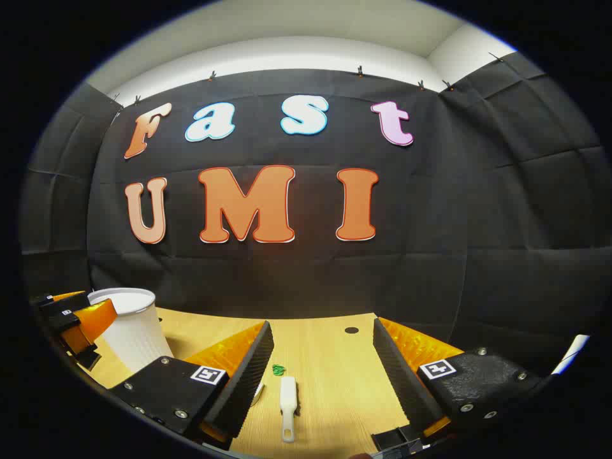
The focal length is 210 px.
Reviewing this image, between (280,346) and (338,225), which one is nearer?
(280,346)

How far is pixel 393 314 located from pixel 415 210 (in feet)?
1.626

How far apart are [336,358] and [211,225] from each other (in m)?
0.634

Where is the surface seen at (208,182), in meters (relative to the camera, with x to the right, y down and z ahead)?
(-0.358, -0.205, 0.707)

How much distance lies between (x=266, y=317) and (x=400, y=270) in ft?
1.845

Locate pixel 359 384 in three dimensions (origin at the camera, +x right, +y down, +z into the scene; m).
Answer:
(0.114, 0.372, 0.320)

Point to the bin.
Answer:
(129, 328)

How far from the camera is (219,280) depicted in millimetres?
711

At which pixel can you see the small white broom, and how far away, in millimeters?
[288,398], 251 millimeters

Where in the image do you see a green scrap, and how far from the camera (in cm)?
(278, 369), 39.4 cm

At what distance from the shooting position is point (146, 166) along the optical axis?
0.686 meters

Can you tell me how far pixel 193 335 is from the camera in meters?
0.549

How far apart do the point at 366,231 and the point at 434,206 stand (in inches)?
13.79

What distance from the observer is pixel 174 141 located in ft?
2.307

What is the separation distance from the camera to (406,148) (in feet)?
2.592

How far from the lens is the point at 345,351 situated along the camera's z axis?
479 millimetres

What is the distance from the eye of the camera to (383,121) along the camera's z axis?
0.786 m

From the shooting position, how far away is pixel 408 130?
79.3cm

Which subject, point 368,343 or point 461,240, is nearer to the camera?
point 368,343
